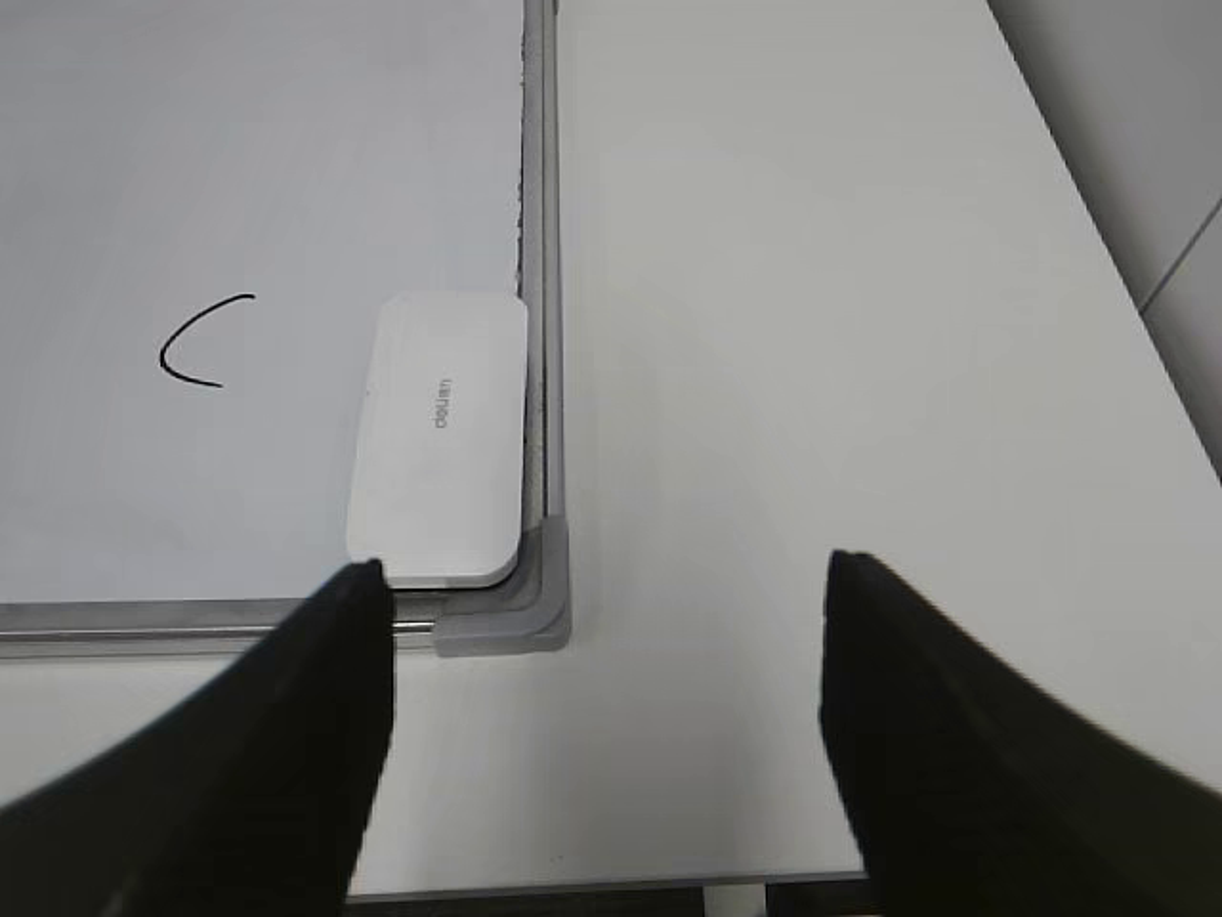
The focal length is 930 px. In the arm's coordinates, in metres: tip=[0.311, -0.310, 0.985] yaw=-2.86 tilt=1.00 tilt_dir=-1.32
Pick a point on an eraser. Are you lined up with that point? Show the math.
Eraser: pixel (442, 436)
Going straight down, the gripper lands at: (564, 866)
Gap right in the image ≈ -0.049 m
Gap up in the image ≈ 0.144 m
Image right, in the arm's axes = (cos(yaw), sin(yaw)) = (cos(-2.86), sin(-2.86)) = (-0.961, -0.278)
Image up, in the arm's axes = (-sin(yaw), cos(yaw)) = (0.278, -0.961)
Move = gap right × image right + gap up × image up = -0.049 × (-0.961, -0.278) + 0.144 × (0.278, -0.961) = (0.087, -0.125) m
Target = tip + move = (0.311, -0.310) + (0.087, -0.125) = (0.398, -0.435) m
Length of the move = √(0.087² + (-0.125)²) = 0.152 m
Lined up (within 0.02 m)? 0.152 ≥ 0.02, so no
